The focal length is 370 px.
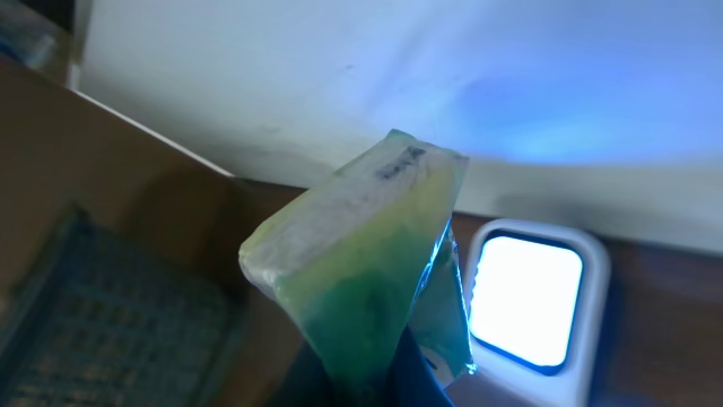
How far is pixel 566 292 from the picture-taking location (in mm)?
228

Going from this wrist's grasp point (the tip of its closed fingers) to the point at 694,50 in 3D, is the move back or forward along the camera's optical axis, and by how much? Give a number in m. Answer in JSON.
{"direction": "forward", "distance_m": 0.040}

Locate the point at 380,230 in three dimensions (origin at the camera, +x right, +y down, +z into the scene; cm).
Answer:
(0.5, 0.6, 7.8)

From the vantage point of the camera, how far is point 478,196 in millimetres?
353

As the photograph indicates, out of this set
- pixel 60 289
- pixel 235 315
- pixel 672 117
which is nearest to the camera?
pixel 672 117

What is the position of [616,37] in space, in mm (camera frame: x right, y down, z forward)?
(102, -65, 144)

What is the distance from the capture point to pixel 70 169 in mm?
662

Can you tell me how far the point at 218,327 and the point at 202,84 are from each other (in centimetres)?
36.3

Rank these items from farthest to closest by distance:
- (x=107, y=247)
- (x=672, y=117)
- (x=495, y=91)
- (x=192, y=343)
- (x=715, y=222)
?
(x=192, y=343)
(x=107, y=247)
(x=715, y=222)
(x=495, y=91)
(x=672, y=117)

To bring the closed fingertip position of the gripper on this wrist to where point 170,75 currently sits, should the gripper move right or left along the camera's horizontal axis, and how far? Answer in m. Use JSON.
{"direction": "left", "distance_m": 0.218}

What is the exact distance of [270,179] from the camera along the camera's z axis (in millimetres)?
733

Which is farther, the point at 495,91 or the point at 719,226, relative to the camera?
the point at 719,226

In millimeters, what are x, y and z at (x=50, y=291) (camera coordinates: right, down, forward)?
(-347, 100, 409)

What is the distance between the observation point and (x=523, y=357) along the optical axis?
0.240 meters

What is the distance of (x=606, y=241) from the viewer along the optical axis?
0.972ft

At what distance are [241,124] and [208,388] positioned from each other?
16.05 inches

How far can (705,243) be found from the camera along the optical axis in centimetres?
24.8

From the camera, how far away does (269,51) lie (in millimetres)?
275

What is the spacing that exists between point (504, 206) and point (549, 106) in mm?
161

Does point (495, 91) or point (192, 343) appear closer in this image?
point (495, 91)

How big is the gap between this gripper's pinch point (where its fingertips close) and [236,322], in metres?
0.558

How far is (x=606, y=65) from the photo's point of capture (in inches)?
6.18

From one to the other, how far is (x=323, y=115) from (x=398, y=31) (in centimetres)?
16.0

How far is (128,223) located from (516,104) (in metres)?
0.766

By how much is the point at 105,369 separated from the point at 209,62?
40.4cm

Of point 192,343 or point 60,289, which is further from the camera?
point 192,343

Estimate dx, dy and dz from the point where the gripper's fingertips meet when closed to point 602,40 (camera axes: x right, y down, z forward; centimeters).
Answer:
(9.9, -10.1, 5.2)
